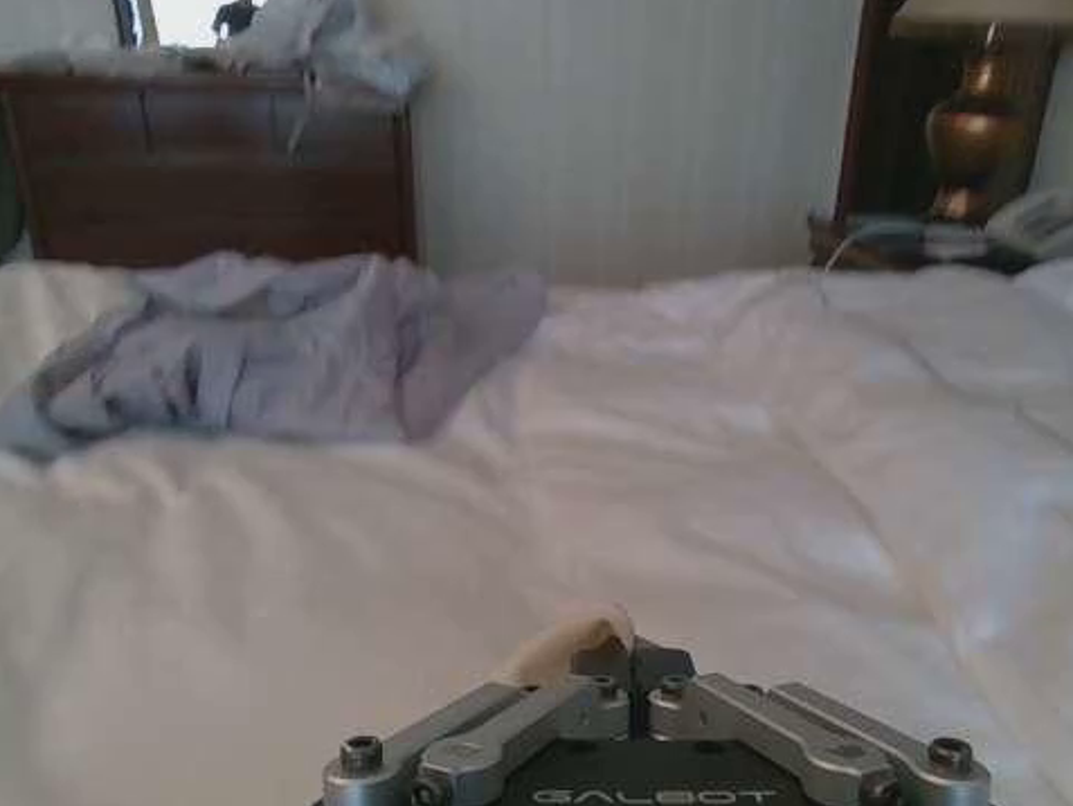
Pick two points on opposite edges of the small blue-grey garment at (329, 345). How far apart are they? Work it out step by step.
Physical size ≈ 55.6 cm
Edges: (43, 363), (528, 334)
Size in pixels = √((528 - 43)² + (363 - 334)²) = 486 px
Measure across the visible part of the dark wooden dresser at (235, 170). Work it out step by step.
Physical size ≈ 112.5 cm
Edges: (18, 169), (411, 172)
Size in pixels = √((411 - 18)² + (172 - 169)²) = 393 px
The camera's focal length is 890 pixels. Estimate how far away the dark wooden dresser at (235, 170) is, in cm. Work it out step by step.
Depth = focal length · physical size / size in pixels = 890 · 112.5 / 393 = 254.8 cm
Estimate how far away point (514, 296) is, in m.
1.256
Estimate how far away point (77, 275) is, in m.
1.304
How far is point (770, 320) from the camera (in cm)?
111.2
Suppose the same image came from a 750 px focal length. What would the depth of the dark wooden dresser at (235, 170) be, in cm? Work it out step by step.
Depth = focal length · physical size / size in pixels = 750 · 112.5 / 393 = 214.7 cm
